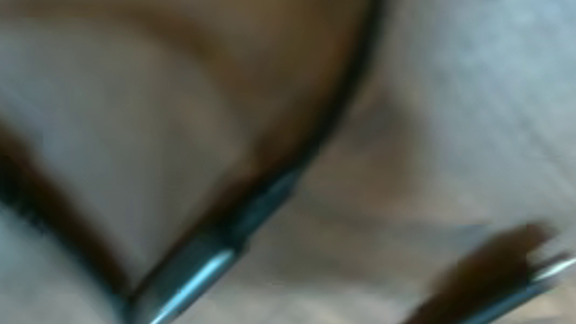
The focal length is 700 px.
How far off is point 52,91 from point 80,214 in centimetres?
2.6

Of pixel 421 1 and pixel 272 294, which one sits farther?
pixel 272 294

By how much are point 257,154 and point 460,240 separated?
0.153 feet

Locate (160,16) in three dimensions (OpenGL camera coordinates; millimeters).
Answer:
(-23, 27, -129)

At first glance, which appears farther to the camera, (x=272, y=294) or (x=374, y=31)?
(x=272, y=294)

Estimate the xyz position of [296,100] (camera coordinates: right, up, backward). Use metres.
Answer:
(0.002, 0.012, -0.135)

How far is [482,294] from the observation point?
5.96 inches

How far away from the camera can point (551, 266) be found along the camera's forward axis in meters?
0.149

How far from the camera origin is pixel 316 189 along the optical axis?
14.2 centimetres

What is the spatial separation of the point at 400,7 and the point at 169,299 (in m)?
0.076

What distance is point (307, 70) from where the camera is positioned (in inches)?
5.24

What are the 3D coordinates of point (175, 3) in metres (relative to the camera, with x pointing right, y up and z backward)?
(-0.020, 0.029, -0.128)

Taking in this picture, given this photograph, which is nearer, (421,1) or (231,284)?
(421,1)

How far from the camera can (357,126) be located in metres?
0.137

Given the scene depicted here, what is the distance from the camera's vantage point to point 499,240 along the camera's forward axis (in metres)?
0.147

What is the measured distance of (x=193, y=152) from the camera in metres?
0.139

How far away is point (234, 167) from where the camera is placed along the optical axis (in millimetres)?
140

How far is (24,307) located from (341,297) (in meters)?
0.067

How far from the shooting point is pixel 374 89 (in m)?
0.135

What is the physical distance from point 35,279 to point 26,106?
0.037m

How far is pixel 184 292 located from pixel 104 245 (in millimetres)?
19
